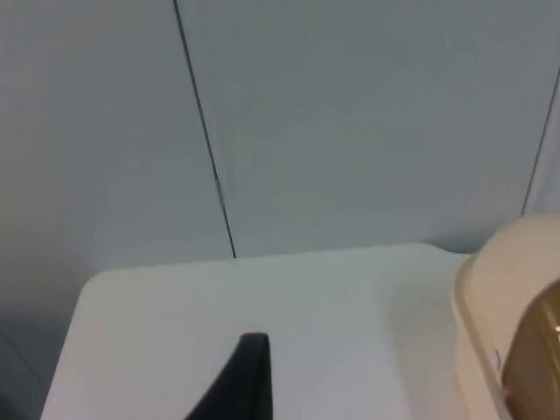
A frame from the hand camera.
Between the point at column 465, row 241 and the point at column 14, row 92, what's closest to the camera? The point at column 14, row 92
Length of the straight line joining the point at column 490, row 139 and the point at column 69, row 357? 0.576 m
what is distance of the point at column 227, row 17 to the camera 0.529 m
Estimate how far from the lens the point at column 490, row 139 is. 0.643 m
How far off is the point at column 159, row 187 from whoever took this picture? 0.676 m
